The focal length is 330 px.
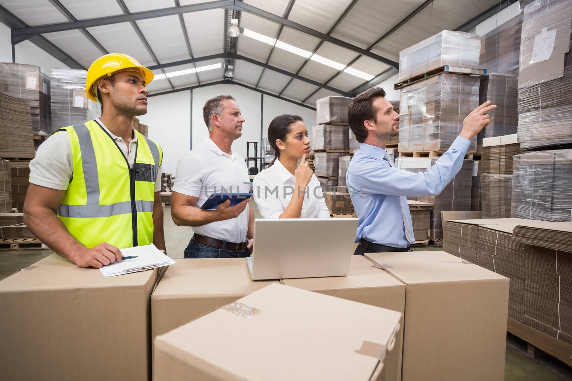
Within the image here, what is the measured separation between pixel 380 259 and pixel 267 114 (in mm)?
17576

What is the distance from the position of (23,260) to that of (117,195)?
181 inches

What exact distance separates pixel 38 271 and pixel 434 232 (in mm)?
5595

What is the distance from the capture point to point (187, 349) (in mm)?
690

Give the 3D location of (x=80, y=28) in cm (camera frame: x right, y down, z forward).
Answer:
(-510, -404, 819)

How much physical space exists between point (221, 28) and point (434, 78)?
8691mm

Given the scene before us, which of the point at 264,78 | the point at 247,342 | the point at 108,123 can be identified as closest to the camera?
the point at 247,342

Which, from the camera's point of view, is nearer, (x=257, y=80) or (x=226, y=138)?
(x=226, y=138)

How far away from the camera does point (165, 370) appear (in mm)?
707

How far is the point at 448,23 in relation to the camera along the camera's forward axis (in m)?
7.52

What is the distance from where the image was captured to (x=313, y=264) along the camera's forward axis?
136cm

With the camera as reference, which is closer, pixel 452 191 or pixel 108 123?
pixel 108 123

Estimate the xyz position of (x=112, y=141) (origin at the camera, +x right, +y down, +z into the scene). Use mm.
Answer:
(-849, -237, 1606)

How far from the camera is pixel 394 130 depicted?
2.21 metres

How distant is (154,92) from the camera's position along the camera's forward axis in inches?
680

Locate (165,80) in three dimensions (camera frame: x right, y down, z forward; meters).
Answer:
(-5.66, -5.18, 15.49)

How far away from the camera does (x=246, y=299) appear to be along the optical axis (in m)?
0.95

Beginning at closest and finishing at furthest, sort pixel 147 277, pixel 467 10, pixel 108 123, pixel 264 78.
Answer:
pixel 147 277
pixel 108 123
pixel 467 10
pixel 264 78

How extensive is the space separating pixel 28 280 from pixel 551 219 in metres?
3.65

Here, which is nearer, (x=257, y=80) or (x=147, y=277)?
(x=147, y=277)

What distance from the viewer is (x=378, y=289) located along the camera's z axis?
1300 millimetres

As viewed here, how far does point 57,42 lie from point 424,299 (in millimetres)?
11155

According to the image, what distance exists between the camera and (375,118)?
2166mm
